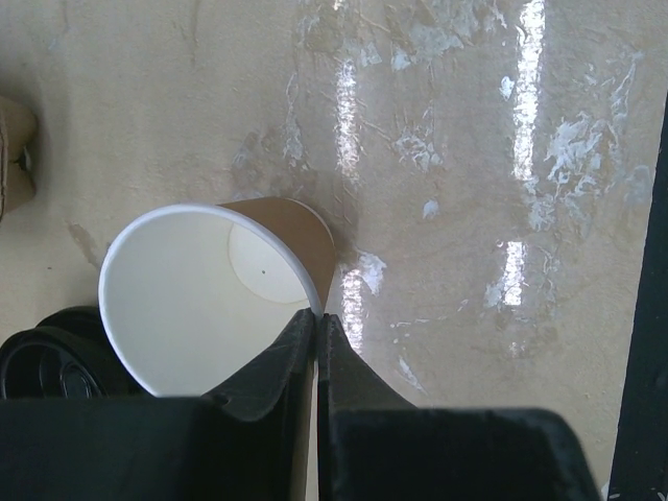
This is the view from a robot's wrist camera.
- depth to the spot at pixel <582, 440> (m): 0.238
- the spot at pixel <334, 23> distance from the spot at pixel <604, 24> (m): 0.127
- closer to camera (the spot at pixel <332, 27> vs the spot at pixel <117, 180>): spot at pixel <332, 27>
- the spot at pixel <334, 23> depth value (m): 0.205
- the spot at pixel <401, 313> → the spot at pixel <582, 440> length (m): 0.132
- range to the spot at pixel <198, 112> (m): 0.229
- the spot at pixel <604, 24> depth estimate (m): 0.185
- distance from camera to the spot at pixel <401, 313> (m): 0.238
